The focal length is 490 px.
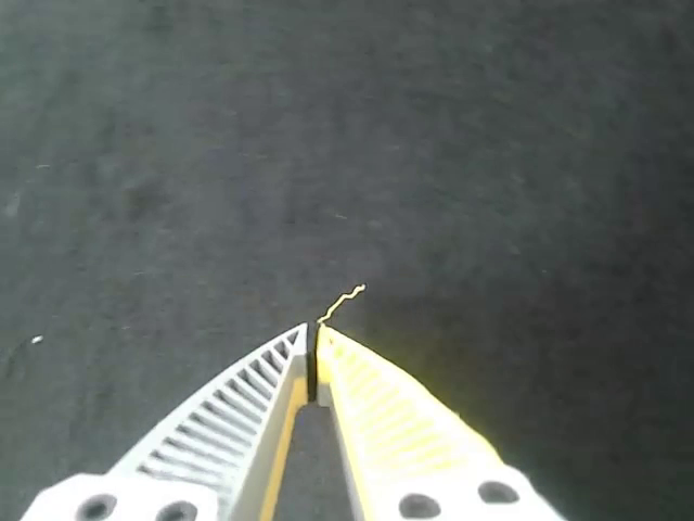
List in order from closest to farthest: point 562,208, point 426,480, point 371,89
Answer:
point 426,480, point 562,208, point 371,89

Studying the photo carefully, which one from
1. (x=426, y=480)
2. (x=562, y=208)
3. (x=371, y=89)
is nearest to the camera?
(x=426, y=480)

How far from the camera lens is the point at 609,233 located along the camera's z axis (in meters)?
0.132

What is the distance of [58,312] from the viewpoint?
179 millimetres

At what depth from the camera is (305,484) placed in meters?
0.145

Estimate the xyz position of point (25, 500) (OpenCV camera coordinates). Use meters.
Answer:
(-0.108, 0.086, 0.171)

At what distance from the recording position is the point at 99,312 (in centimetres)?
17.4

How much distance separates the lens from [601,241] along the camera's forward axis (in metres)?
0.132

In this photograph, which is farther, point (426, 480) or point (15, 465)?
point (15, 465)

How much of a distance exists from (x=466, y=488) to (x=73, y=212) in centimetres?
16.7

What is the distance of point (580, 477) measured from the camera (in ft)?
0.414

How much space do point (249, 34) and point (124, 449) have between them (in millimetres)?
147

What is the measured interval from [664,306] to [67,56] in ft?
0.727

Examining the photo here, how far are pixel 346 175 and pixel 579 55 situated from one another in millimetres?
75

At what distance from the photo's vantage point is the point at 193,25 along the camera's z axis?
0.181 m

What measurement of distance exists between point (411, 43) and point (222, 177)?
0.075 m

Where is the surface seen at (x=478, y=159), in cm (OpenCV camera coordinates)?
(4.2, -2.8, 14.5)

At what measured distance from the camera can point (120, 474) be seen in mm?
81

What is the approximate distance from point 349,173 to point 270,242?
34 millimetres

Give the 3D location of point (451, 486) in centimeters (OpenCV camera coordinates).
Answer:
(1.8, 3.5, 7.5)

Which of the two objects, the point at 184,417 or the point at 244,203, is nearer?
the point at 184,417

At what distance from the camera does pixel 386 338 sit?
0.475 ft

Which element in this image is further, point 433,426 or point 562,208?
point 562,208
